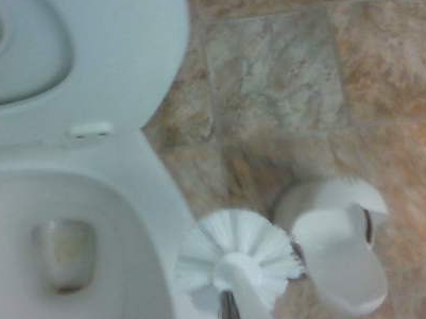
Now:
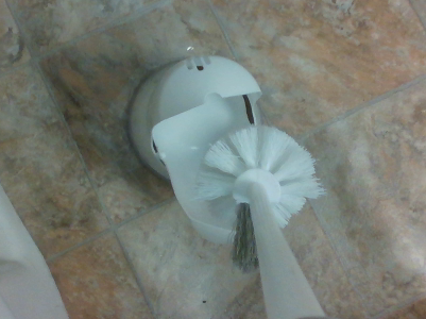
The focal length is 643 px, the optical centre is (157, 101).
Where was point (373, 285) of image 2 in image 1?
out of view
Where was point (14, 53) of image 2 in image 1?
[205, 135]
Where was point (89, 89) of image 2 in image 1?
[250, 178]
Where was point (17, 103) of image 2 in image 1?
[197, 171]
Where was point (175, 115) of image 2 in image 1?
[324, 210]
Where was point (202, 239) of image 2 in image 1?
[303, 315]
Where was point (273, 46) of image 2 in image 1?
[396, 191]
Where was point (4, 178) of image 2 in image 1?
hidden
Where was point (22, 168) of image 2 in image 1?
hidden
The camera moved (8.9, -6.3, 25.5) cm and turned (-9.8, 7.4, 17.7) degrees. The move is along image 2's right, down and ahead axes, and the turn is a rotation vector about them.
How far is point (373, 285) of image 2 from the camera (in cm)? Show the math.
In image 1: out of view, so can't triangulate
Depth by eye ~ 65.7 cm
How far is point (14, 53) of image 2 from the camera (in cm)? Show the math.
In image 1: (205, 135)
Lens distortion: small
Without the rotation = (205, 135) rotated by (9.8, -7.4, -17.7) degrees = (114, 23)
Parallax in x = 114 - 14 = 100 px
Pixels from centre = 114 - 157 = -43 px
Depth = (focal length * move right - pixels from centre * move ahead) / parallax = (643 * 8.9 - (-43) * 25.5) / 100 = (5722.7 - (-1096.5)) / 100 = 6819.2 / 100 = 68.2 cm
